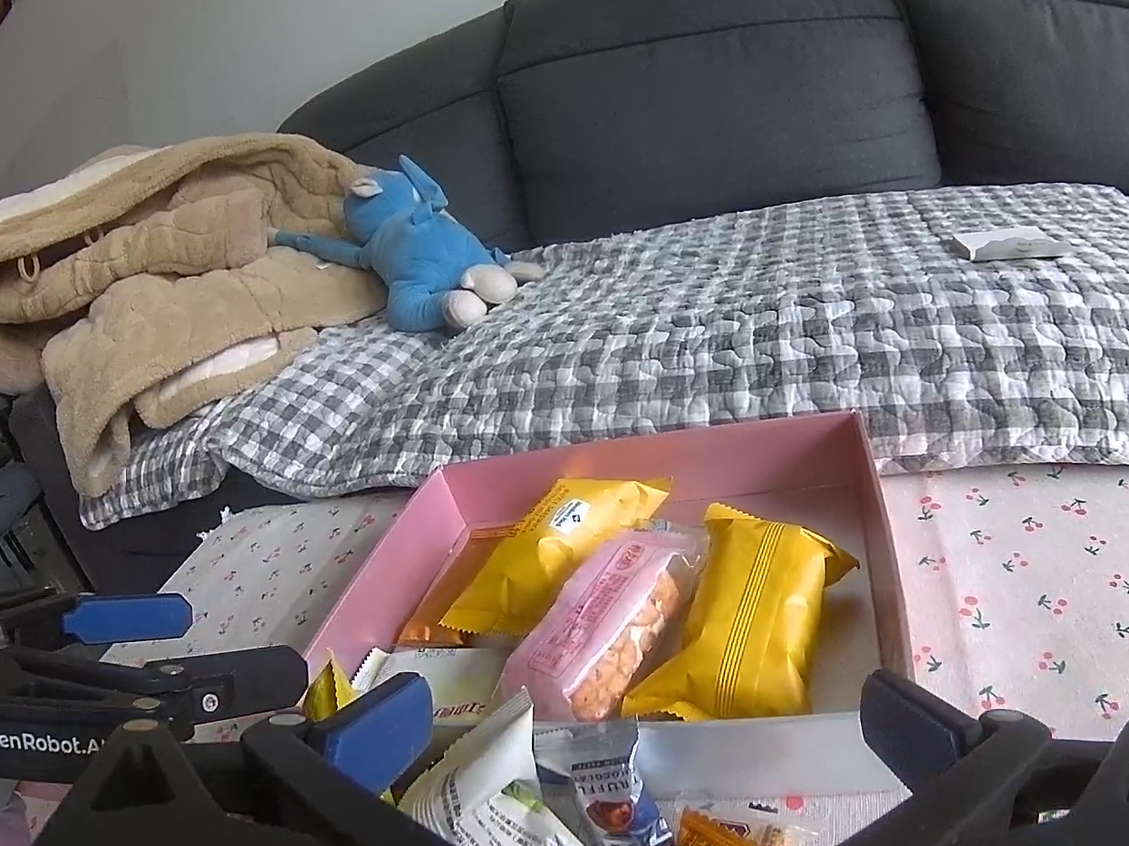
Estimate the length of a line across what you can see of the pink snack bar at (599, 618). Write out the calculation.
Actual size ≈ 4.2 cm
Edges: (559, 595), (651, 649)
Apparent size = sqrt((651 - 559)^2 + (649 - 595)^2) = 107 px
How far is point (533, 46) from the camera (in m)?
0.794
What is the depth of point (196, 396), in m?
0.653
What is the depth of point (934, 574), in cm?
29.0
